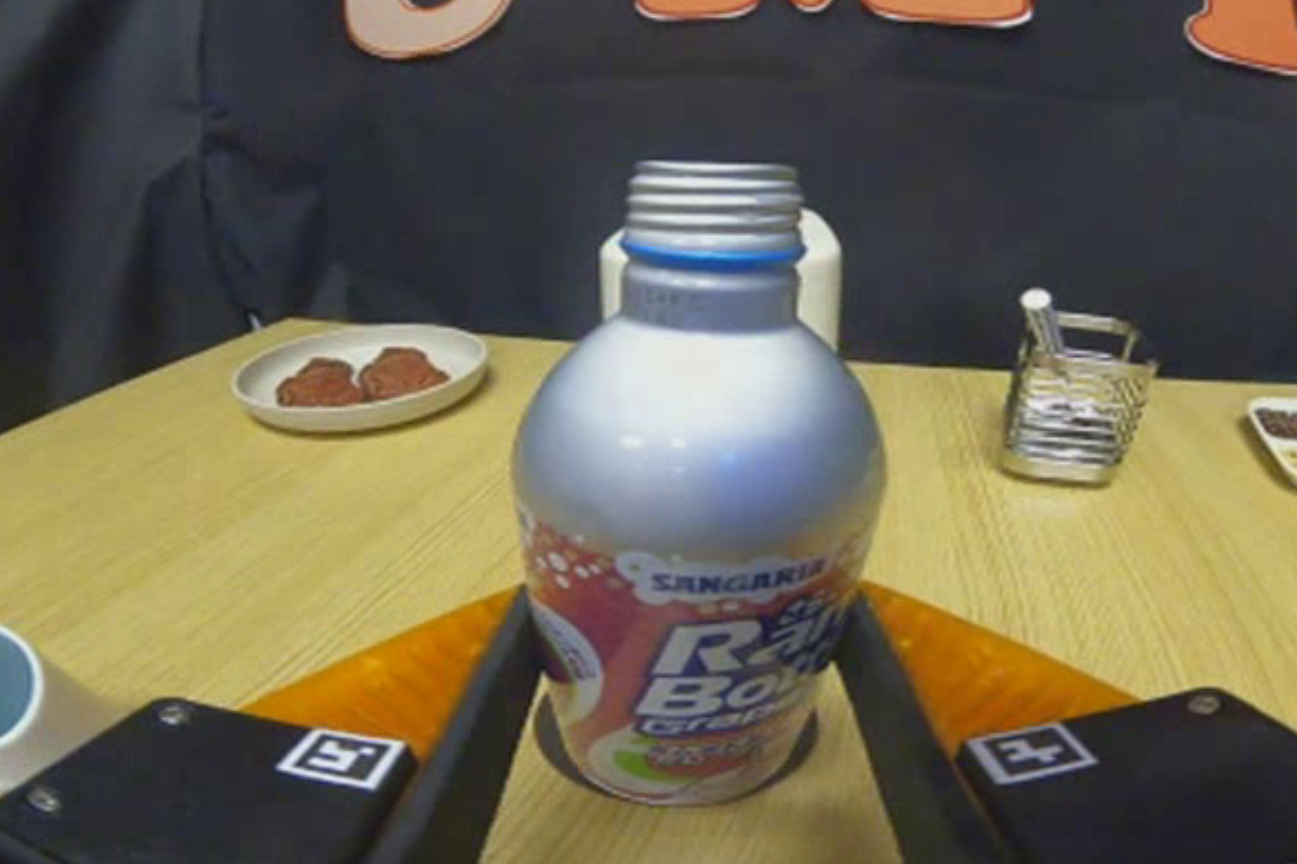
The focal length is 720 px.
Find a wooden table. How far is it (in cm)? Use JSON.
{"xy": [161, 534], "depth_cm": 33.2}
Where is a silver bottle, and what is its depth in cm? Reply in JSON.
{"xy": [696, 500], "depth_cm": 9.9}
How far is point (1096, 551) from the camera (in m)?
0.306
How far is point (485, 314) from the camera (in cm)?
87.0
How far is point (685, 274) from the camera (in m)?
0.105
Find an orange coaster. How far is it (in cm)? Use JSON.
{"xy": [371, 682], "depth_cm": 9.9}
